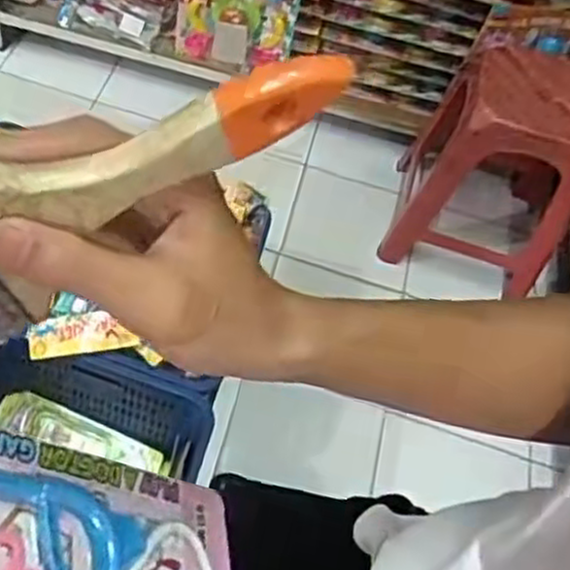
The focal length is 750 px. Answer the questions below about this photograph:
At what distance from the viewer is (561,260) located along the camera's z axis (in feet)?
6.10

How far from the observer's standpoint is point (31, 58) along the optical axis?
2001mm

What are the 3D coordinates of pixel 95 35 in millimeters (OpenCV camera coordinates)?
(-521, -691, 1946)

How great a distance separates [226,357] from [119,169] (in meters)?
0.09

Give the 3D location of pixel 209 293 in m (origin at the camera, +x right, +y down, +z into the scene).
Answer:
(-0.028, 0.003, 0.270)

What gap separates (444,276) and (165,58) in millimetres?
929

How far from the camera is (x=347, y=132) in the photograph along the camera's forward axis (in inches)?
78.60

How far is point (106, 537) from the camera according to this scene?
347mm

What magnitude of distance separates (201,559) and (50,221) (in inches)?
9.27

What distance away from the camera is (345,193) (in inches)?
78.81

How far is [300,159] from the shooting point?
1961 millimetres

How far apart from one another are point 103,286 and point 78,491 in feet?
0.47

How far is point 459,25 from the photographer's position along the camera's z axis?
177.5 centimetres

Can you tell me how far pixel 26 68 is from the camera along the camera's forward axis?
2.00 m

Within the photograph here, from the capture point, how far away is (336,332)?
32.6cm

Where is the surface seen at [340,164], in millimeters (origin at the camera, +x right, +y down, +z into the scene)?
(140, -323, 1996)
